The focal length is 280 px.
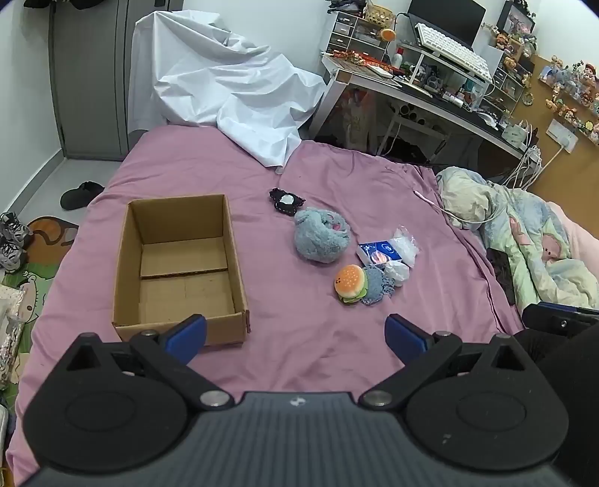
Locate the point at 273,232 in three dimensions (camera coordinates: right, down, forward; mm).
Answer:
(-41, -33, 498)

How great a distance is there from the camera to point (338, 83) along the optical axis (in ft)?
2.188

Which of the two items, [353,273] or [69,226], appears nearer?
[353,273]

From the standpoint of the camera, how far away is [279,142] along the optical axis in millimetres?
677

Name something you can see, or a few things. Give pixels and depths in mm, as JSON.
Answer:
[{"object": "empty cardboard box", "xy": [179, 262], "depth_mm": 415}, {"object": "white sheet", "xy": [224, 86], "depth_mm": 765}, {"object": "crumpled quilt", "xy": [524, 232], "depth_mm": 597}, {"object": "grey-blue fluffy plush", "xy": [321, 233], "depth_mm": 429}, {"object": "burger plush", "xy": [350, 282], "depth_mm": 412}, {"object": "blue tissue pack", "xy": [380, 253], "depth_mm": 476}]

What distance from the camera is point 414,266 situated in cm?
51.8

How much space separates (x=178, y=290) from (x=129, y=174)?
0.328m

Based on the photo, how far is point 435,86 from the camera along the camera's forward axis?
2.952 ft

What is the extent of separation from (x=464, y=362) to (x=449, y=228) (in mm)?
666

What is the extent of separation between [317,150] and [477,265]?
0.503m

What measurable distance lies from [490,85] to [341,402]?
140.0 centimetres

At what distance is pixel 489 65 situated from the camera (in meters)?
0.812

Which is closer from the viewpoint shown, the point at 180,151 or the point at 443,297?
the point at 443,297

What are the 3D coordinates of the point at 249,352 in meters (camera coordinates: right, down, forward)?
(-0.063, 0.137, 0.353)

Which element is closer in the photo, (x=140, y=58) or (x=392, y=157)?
(x=140, y=58)

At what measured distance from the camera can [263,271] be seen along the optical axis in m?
0.440

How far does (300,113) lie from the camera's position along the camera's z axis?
2.638ft

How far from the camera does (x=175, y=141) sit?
2.075ft
